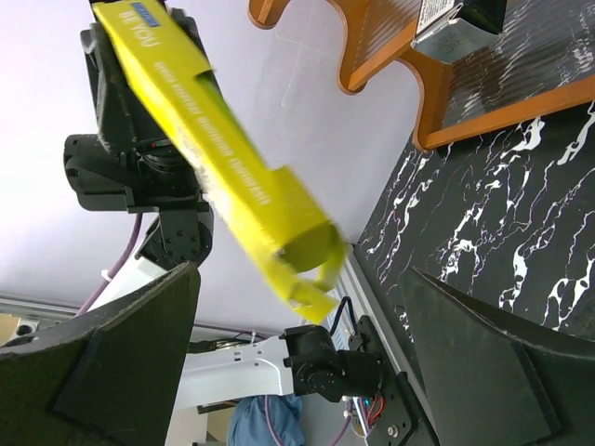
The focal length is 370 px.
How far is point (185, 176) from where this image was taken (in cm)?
32.9

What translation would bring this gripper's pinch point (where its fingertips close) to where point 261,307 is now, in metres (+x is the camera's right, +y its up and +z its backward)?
(-0.089, -0.165, -0.687)

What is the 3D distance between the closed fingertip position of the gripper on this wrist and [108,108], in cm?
15.4

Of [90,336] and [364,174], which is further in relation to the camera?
[364,174]

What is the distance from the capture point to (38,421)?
2.46 inches

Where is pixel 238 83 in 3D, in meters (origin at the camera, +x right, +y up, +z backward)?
(-0.103, 0.235, -0.594)

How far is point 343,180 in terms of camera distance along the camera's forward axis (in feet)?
2.333

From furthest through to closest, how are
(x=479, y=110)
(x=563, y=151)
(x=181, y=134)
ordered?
1. (x=479, y=110)
2. (x=563, y=151)
3. (x=181, y=134)

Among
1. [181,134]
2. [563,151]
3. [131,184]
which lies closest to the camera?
[181,134]

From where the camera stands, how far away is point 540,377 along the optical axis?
0.061 metres

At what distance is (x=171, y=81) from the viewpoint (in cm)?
15.7

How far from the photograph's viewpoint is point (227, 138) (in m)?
0.146

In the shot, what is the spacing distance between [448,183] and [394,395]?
294 millimetres

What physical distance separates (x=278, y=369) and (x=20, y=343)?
0.416 metres

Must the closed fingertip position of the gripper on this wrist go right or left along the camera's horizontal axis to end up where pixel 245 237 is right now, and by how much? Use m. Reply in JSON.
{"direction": "left", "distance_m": 0.020}

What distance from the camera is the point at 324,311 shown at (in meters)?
0.147

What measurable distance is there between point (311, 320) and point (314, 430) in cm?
62.7

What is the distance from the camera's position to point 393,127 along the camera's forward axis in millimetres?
669

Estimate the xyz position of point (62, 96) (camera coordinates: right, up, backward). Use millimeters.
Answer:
(-374, 205, -565)

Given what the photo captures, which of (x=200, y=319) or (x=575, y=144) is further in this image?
(x=200, y=319)

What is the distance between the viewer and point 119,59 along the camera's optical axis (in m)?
0.187

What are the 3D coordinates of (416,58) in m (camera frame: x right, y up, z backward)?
(0.167, 0.243, -0.520)

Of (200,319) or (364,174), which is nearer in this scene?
(364,174)

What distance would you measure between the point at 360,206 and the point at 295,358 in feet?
1.203

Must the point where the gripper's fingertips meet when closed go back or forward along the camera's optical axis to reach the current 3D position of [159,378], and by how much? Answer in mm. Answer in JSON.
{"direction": "back", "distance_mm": 39}

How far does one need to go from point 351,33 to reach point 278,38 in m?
0.138

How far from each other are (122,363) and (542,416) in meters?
0.089
